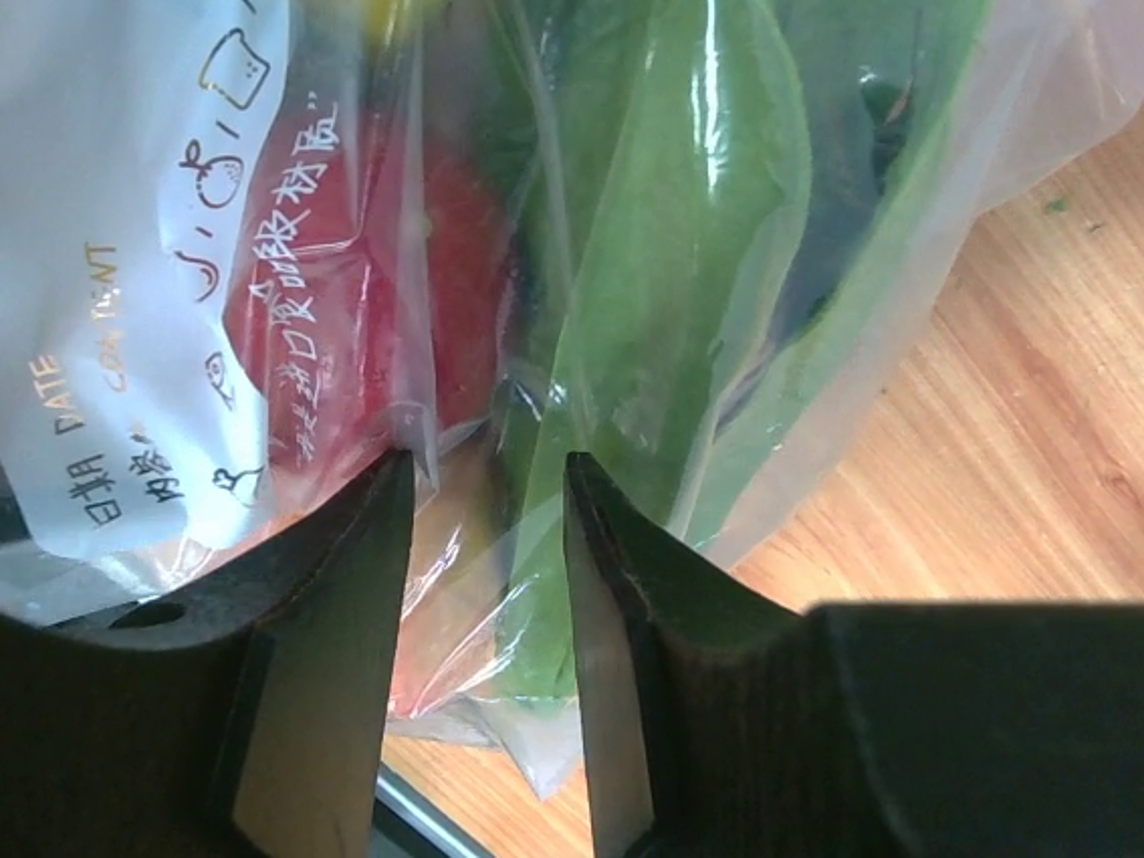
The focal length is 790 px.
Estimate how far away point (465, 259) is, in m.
0.153
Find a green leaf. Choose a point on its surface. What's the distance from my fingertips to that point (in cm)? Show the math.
Where the fingertips would meet: at (486, 472), depth ≈ 14.9 cm
Green leaf: at (662, 233), depth ≈ 15.3 cm
Ahead = object depth - fingertip depth = 15.3 - 14.9 = 0.4 cm
Right of the fingertips ≈ 3.4 cm
Down from the fingertips ≈ -4.6 cm
Total distance = √(ahead² + right² + down²) = √(0.4² + 3.4² + (-4.6)²) = 5.7 cm
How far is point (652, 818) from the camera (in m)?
0.065
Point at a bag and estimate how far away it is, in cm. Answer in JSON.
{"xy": [281, 186], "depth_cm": 13.2}
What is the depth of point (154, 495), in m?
0.126
